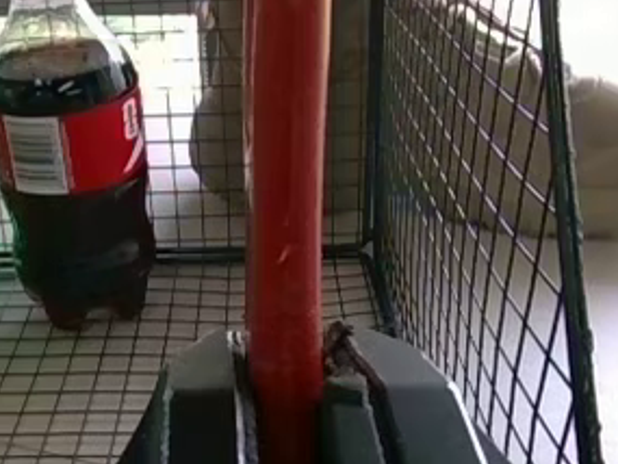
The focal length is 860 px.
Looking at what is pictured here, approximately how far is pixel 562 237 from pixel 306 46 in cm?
8.1

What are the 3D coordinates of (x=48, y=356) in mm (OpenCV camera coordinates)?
(-103, 49, 329)

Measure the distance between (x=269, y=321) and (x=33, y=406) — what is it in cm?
25.3

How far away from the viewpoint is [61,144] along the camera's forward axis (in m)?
0.295

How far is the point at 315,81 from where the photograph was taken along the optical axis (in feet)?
0.241

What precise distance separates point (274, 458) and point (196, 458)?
0.035 ft

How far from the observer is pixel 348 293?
37.4 centimetres

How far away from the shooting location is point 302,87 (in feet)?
0.239

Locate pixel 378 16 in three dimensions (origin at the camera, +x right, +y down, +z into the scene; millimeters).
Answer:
(28, -90, 369)

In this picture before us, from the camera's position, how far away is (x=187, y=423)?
72 millimetres

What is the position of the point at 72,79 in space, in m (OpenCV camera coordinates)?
(-0.083, -0.054, 0.295)

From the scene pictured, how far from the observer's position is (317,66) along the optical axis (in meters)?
0.073

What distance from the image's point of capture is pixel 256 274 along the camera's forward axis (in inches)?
2.94

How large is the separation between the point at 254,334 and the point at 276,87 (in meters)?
0.022

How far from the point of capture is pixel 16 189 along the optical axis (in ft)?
0.995

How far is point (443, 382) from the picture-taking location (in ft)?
0.265
